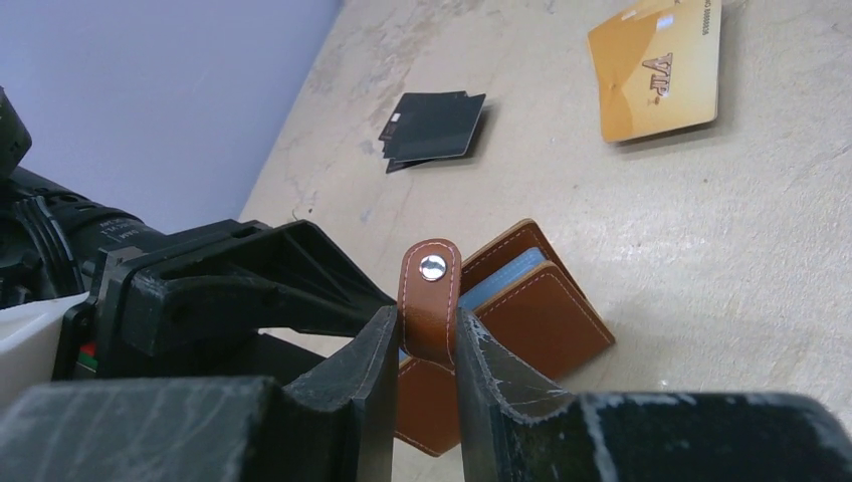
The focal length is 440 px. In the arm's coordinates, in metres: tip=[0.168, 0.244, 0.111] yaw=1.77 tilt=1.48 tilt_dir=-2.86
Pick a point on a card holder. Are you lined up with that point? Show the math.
Card holder: pixel (540, 316)
Spot straight below the gripper: (428, 324)
Offset right in the picture ≈ 0.020 m
Offset up in the picture ≈ 0.011 m
Picture right, in the arm's axes = (cos(yaw), sin(yaw)) = (cos(1.77), sin(1.77)) = (-0.198, 0.980)
Picture up, in the arm's axes = (-sin(yaw), cos(yaw)) = (-0.980, -0.198)
Move = offset right × picture right + offset up × picture up = 0.020 × (-0.198, 0.980) + 0.011 × (-0.980, -0.198) = (-0.015, 0.017) m
Goal = tip + move = (0.168, 0.244) + (-0.015, 0.017) = (0.153, 0.261) m
Length of the move = √((-0.015)² + 0.017²) = 0.023 m
Lined up (within 0.02 m)? 0.023 ≥ 0.02, so no
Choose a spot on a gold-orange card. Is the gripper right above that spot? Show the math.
Gold-orange card: pixel (655, 47)
Spot straight below the gripper: (428, 324)
Offset right in the picture ≈ 0.097 m
Offset up in the picture ≈ 0.165 m
Picture right, in the arm's axes = (cos(yaw), sin(yaw)) = (cos(1.77), sin(1.77)) = (-0.198, 0.980)
Picture up, in the arm's axes = (-sin(yaw), cos(yaw)) = (-0.980, -0.198)
Move = offset right × picture right + offset up × picture up = 0.097 × (-0.198, 0.980) + 0.165 × (-0.980, -0.198) = (-0.181, 0.062) m
Goal = tip + move = (0.168, 0.244) + (-0.181, 0.062) = (-0.013, 0.306) m
Length of the move = √((-0.181)² + 0.062²) = 0.191 m
Lined up (within 0.02 m)? 0.191 ≥ 0.02, so no
